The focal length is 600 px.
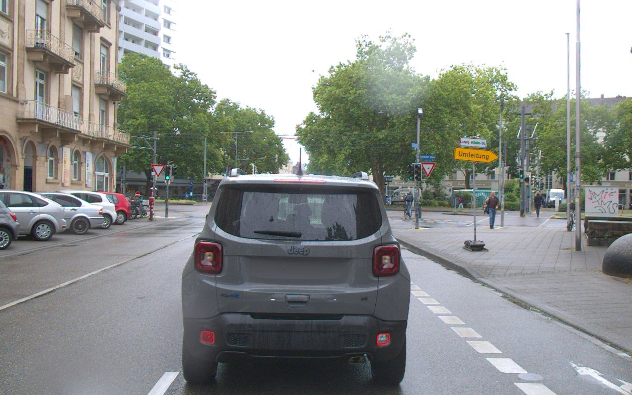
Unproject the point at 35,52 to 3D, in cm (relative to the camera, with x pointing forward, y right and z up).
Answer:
(3102, -1428, 705)

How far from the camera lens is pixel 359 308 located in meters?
4.30

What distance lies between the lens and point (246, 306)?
14.1ft

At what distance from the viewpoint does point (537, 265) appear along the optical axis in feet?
41.6

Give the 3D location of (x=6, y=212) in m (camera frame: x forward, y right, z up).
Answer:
(16.54, -8.34, -0.39)

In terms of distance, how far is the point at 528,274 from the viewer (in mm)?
11649

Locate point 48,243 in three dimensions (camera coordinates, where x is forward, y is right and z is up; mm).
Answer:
(19345, -8459, -1365)

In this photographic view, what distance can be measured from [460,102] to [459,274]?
209ft

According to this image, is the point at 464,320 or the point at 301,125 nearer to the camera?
the point at 464,320

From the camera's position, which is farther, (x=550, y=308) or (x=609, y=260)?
(x=609, y=260)

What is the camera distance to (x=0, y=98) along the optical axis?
28406mm

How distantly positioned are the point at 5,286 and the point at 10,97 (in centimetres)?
2205

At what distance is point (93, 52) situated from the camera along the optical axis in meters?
40.7

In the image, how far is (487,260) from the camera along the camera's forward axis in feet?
44.7

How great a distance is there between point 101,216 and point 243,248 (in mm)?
20127

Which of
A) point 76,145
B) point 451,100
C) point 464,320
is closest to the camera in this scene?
point 464,320

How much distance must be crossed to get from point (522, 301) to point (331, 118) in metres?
68.1

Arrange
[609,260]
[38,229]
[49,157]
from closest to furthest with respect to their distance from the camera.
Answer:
1. [609,260]
2. [38,229]
3. [49,157]

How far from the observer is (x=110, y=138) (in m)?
44.5

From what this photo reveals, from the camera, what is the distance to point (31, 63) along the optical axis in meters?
31.6

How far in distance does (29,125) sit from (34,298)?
23.9m

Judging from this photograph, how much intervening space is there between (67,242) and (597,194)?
33348mm

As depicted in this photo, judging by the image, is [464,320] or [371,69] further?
[371,69]
